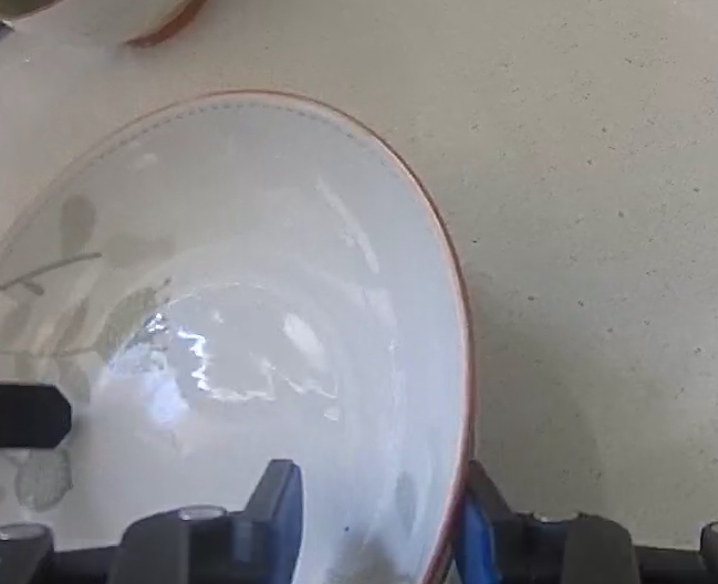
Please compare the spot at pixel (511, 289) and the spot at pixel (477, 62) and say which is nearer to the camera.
spot at pixel (511, 289)
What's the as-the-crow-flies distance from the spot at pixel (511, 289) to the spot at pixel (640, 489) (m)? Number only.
0.070
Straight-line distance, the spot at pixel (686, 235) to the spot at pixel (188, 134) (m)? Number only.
0.137
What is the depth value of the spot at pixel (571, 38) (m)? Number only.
0.260
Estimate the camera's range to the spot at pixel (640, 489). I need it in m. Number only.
0.197
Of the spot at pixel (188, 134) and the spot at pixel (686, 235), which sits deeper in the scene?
spot at pixel (686, 235)
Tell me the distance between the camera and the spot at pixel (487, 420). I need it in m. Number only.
0.223
